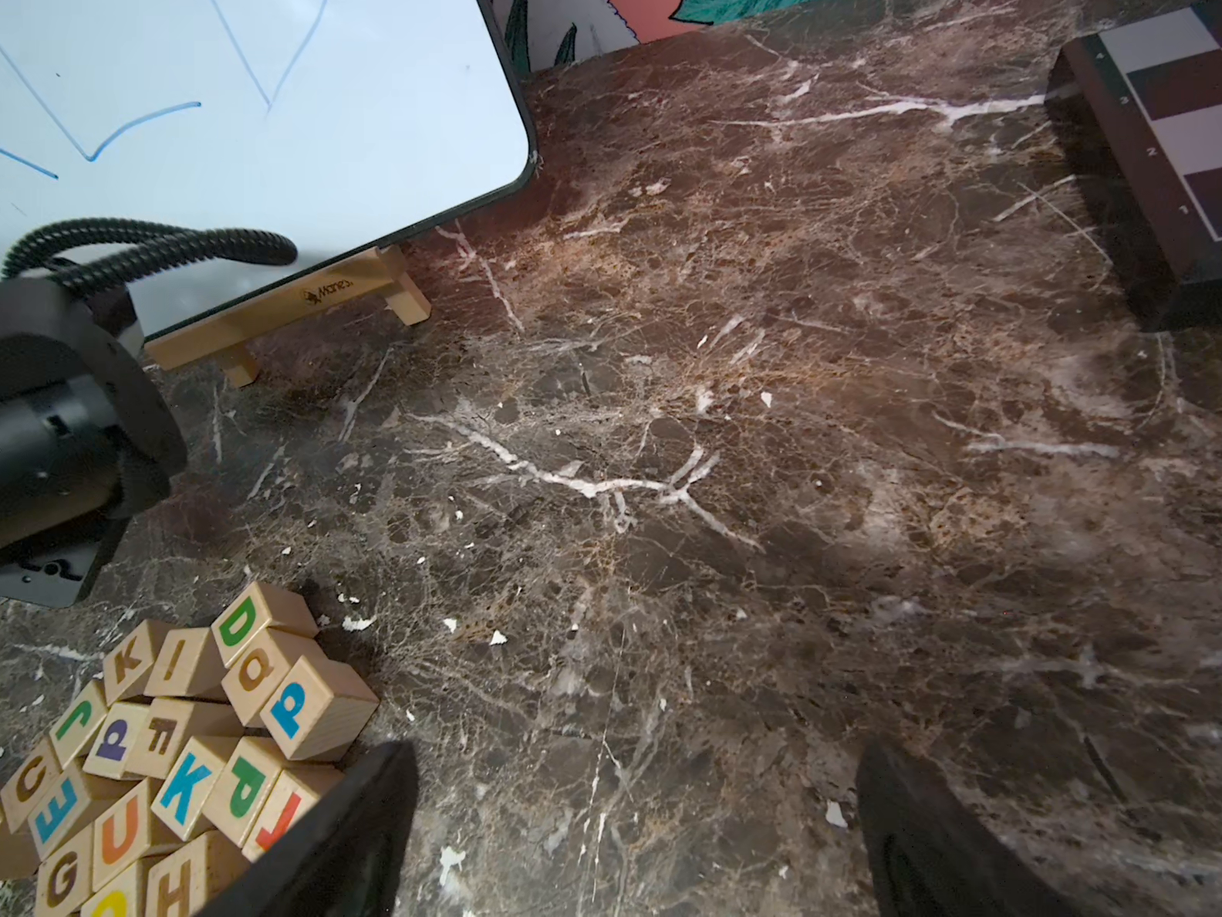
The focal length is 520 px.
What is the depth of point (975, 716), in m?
0.17
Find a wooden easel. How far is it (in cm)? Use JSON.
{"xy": [373, 272], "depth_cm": 31.4}
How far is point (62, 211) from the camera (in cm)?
31.8
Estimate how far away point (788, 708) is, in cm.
19.0
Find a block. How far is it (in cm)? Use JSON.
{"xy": [322, 706], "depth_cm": 22.0}
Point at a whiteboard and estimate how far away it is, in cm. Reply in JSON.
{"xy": [326, 117], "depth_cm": 28.5}
